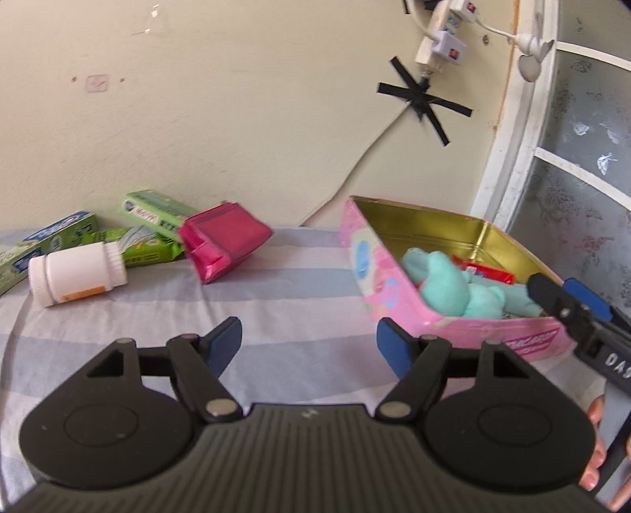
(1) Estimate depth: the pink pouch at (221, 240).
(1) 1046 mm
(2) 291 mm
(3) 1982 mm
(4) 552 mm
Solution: 2
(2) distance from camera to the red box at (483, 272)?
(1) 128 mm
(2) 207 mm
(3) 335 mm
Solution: 3
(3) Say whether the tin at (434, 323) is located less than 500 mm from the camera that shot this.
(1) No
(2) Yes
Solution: 2
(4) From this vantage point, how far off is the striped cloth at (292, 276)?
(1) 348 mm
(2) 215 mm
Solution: 1
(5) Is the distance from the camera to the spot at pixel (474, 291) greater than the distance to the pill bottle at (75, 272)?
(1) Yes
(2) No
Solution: 1
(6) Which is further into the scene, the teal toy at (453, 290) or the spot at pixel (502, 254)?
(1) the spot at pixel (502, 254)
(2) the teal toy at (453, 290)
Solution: 1
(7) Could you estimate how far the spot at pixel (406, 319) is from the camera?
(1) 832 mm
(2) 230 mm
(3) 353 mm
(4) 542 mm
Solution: 2
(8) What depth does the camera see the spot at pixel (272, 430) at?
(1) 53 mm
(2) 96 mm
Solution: 1
